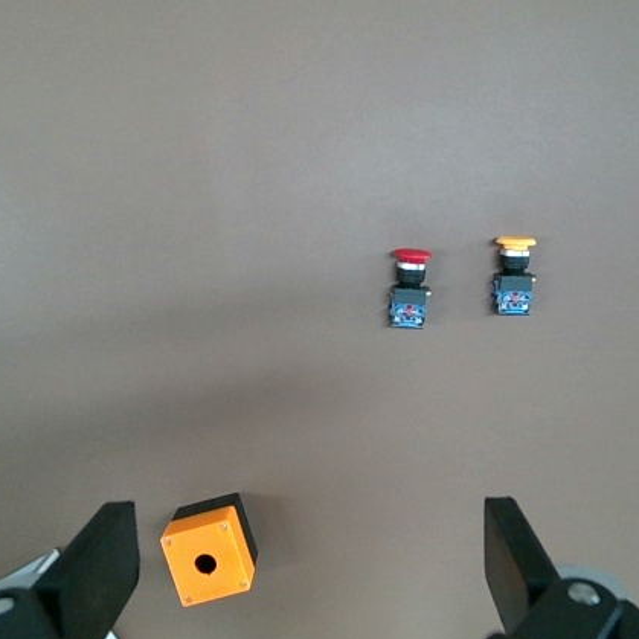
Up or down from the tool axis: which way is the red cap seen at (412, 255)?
up
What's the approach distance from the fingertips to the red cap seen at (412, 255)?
433 mm
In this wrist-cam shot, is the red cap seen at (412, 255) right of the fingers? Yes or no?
yes
